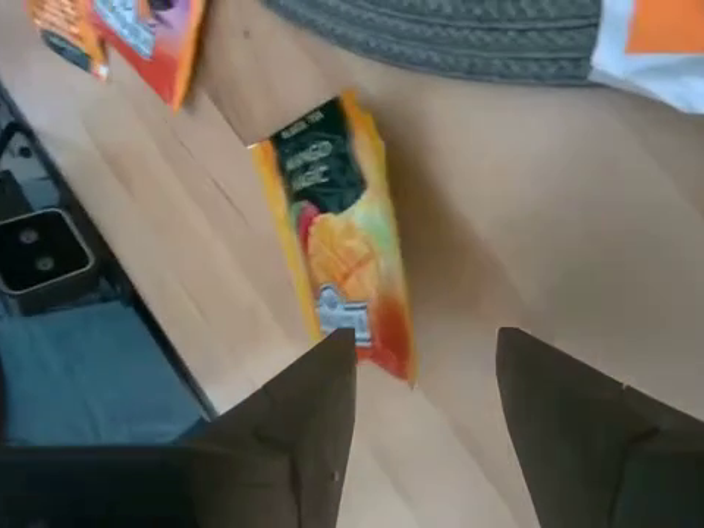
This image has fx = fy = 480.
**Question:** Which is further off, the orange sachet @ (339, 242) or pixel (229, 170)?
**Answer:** Pixel (229, 170).

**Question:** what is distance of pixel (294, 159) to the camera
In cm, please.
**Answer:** It's about 13.4 cm away.

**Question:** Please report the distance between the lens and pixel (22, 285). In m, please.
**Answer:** Looks like 0.253 m.

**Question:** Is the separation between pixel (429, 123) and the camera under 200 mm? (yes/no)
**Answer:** yes

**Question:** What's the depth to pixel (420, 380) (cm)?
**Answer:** Approximately 14.6 cm.

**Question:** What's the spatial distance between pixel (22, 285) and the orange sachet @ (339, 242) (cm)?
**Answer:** ~20.6 cm

